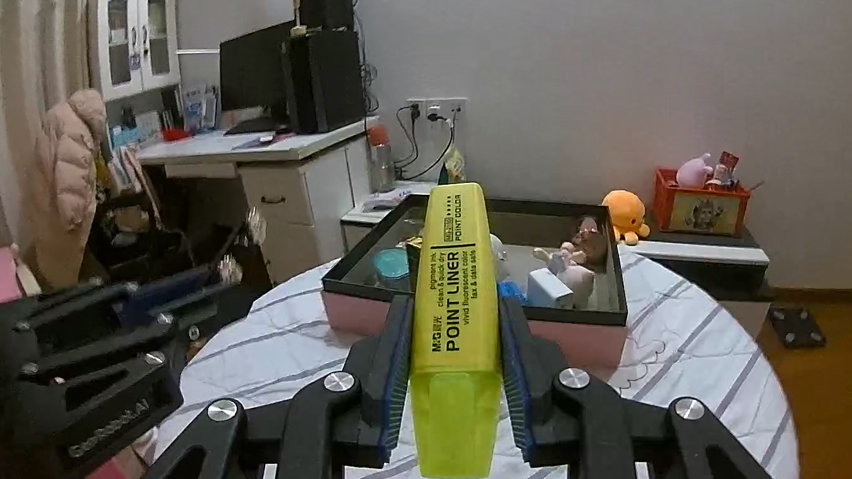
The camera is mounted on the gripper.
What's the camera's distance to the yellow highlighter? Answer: Approx. 4.0 in
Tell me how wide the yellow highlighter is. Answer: Approx. 0.9 in
